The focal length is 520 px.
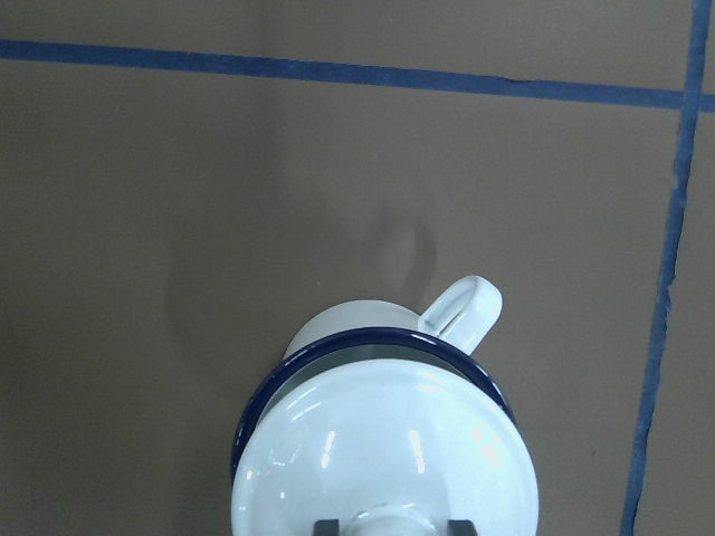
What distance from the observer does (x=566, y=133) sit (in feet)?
0.913

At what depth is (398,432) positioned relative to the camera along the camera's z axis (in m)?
0.156

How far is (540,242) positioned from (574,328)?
2.09 inches

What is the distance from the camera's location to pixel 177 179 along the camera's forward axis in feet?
0.906

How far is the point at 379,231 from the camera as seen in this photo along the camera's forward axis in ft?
0.926

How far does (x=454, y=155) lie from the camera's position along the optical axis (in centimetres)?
27.8

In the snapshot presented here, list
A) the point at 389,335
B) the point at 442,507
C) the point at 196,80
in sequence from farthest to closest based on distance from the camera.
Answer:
1. the point at 196,80
2. the point at 389,335
3. the point at 442,507

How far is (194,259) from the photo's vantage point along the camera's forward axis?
0.282m

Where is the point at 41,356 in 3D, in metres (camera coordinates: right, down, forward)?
(-0.174, 0.047, 0.285)

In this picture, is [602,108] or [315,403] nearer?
[315,403]

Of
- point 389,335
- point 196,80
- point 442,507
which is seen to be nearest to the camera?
point 442,507

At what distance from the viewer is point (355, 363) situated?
0.162 m

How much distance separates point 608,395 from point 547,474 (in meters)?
0.057

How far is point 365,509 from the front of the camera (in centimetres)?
15.1

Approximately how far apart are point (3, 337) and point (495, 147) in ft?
0.938

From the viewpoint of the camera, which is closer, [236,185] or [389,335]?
[389,335]

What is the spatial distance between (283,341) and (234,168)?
0.098 metres

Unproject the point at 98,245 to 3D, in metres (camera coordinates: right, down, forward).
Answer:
(-0.139, -0.014, 0.279)

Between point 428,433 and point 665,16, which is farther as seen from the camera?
point 665,16

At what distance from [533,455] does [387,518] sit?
0.183m

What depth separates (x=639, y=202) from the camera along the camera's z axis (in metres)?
0.284

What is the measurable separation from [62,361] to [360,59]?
23.0 cm

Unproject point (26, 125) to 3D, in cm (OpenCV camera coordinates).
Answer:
(-17.4, -7.6, 27.1)
